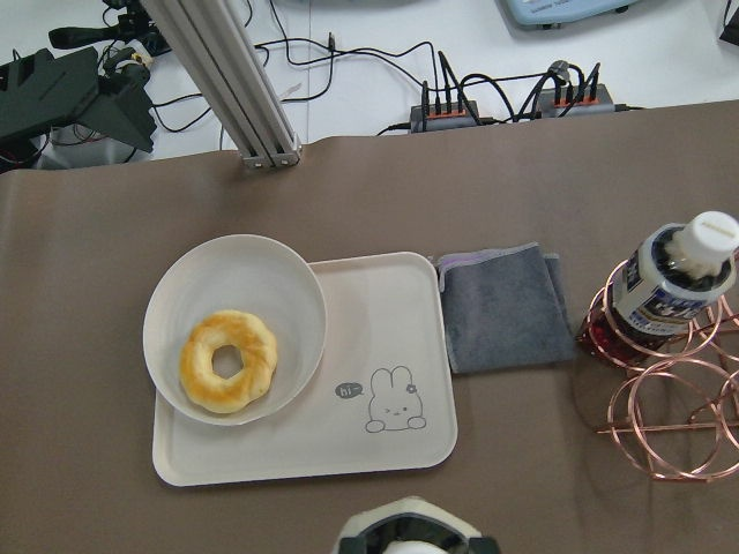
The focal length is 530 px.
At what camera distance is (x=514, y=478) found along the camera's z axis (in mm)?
494

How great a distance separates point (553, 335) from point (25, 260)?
0.621 meters

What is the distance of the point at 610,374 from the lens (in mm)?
514

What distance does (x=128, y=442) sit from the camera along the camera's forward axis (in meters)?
0.558

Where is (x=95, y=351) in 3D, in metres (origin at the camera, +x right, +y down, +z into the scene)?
(-0.310, 0.086, 0.600)

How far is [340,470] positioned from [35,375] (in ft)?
1.203

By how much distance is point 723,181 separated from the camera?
22.16 inches

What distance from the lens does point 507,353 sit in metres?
0.522

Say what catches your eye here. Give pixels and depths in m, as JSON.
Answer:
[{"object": "grey speech bubble", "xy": [350, 390], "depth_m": 0.541}, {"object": "white rounded-corner tray", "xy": [288, 455], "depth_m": 0.529}]

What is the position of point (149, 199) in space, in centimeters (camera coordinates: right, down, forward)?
(-27.3, -9.4, 65.9)

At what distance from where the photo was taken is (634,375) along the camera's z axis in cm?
50.9

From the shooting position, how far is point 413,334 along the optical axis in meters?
0.552

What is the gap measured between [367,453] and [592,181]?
0.375 metres

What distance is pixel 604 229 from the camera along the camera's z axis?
564mm

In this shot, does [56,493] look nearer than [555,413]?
No

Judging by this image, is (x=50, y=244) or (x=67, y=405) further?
(x=50, y=244)

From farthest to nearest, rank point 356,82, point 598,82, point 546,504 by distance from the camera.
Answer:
point 356,82 > point 598,82 > point 546,504

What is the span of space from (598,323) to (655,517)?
0.587ft
